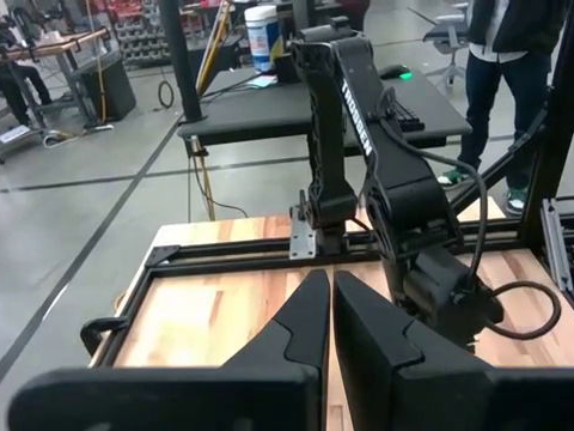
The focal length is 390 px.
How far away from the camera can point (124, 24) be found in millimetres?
4538

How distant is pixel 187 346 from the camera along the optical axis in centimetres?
63.6

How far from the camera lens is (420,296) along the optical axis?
362mm

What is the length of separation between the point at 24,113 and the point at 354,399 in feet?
15.30

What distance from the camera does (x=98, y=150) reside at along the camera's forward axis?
3546 mm

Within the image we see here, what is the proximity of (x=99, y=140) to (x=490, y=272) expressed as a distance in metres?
3.84

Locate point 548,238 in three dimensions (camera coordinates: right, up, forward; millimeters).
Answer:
(450, -40, 652)

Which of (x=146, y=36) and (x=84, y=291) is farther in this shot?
(x=146, y=36)

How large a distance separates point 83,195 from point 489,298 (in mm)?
3044

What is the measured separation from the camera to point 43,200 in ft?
9.47

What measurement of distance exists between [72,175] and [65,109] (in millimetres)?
1628

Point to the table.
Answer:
(441, 117)

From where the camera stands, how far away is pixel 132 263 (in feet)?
6.95

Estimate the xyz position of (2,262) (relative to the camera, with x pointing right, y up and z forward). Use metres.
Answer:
(-1.681, -0.281, 2.302)

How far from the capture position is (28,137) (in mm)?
3796

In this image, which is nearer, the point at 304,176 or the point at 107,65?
the point at 304,176

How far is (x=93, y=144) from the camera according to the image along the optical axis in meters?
3.71

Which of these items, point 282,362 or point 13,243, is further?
point 13,243
